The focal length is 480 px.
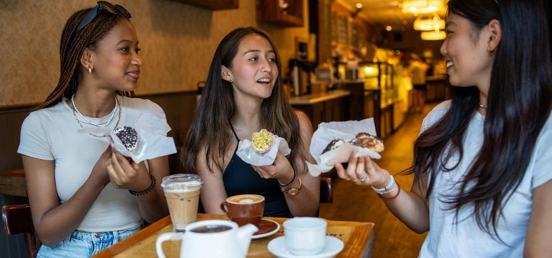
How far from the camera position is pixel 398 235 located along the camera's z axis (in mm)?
3748

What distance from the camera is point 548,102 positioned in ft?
4.16

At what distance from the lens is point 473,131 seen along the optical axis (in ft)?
4.78

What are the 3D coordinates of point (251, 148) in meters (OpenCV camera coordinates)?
(-0.08, 0.06, 1.58)

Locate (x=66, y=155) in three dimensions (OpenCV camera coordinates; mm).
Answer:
(-745, 96, 1703)

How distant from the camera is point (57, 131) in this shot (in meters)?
1.71

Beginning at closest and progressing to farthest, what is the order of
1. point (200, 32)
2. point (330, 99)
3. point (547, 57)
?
1. point (547, 57)
2. point (200, 32)
3. point (330, 99)

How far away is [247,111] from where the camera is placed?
2.14m

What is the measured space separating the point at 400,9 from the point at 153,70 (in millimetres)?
10781

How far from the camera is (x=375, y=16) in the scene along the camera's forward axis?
14.6 m

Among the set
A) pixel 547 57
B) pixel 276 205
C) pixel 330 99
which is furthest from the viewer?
pixel 330 99

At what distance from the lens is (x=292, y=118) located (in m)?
2.14

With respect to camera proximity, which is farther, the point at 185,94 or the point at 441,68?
the point at 441,68

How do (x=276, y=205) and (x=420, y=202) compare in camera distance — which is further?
(x=276, y=205)

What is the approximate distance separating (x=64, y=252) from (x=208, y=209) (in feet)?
1.78

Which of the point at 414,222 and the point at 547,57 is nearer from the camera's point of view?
the point at 547,57

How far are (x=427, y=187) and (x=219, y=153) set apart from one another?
86 cm

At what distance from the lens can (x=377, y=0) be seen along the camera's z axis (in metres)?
11.2

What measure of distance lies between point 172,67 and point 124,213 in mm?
2500

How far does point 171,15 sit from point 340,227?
10.6 feet

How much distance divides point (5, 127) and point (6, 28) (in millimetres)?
521

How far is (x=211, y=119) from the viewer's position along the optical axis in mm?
2072

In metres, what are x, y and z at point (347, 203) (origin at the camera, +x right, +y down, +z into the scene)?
(0.70, 0.74, 4.71)
